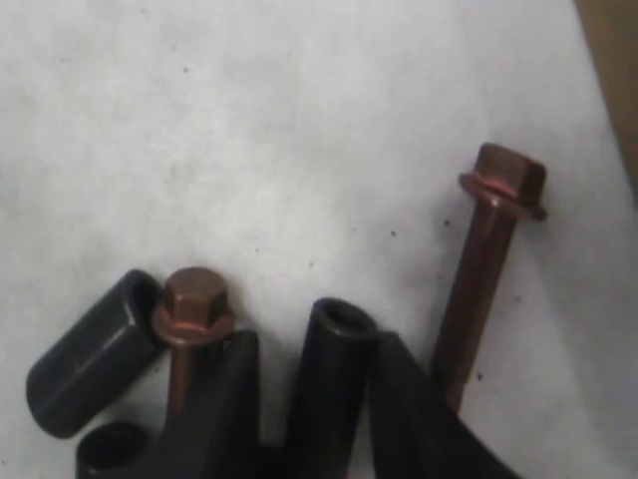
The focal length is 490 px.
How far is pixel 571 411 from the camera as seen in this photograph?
124 mm

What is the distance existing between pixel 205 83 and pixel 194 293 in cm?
4.9

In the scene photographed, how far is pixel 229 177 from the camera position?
0.405ft

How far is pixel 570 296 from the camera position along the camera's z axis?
121 millimetres

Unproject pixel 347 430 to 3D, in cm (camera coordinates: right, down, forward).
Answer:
(0.5, 4.6, 11.0)

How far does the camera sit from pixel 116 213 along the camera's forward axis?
0.13 metres

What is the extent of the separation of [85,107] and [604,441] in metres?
0.15

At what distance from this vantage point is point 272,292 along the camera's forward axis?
0.420ft

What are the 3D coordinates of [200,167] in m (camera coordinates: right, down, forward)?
(-0.030, -0.013, 0.124)

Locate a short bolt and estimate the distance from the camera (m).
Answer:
(194, 299), 0.106 m

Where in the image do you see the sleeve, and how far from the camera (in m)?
(329, 369), 0.107 m

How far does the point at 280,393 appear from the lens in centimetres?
13.0

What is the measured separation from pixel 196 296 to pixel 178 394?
2.1 cm

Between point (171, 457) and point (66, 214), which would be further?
point (66, 214)

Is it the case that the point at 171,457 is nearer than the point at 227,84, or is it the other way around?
the point at 171,457

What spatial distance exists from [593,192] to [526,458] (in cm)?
6.9

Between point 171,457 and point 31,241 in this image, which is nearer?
point 171,457

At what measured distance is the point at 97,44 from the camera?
0.383 feet

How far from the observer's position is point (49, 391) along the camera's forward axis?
117 millimetres
